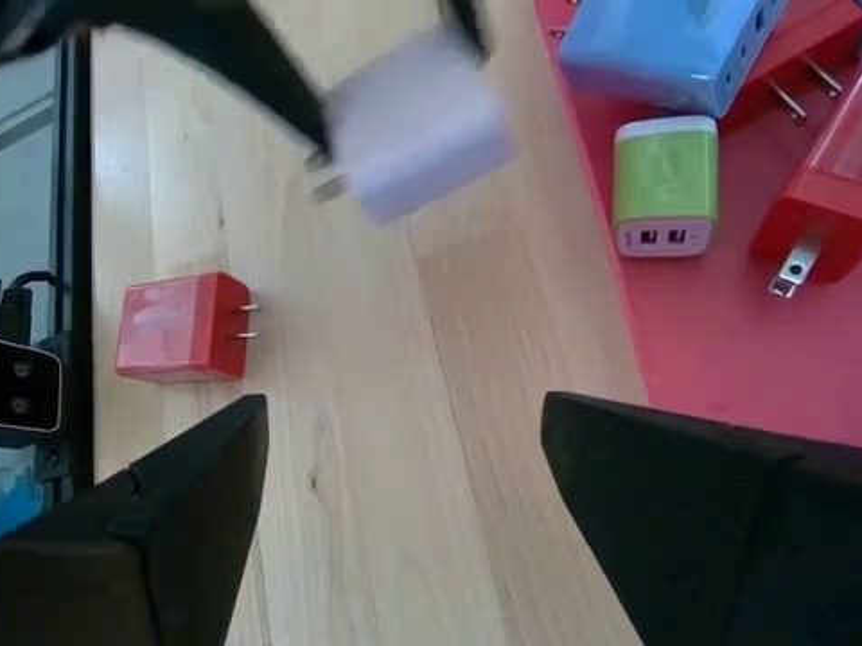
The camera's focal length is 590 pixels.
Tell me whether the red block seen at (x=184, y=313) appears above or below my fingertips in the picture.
above

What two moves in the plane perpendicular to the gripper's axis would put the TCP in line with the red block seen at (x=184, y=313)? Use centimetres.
left: 9.1 cm, then down: 3.4 cm

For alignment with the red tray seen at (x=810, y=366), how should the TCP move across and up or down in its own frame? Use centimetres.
right: 13.7 cm, then down: 2.4 cm

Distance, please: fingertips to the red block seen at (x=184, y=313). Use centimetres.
18.3 cm

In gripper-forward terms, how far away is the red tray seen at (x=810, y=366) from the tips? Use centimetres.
7.6 cm

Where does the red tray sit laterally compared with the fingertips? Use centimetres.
right: 13.7 cm

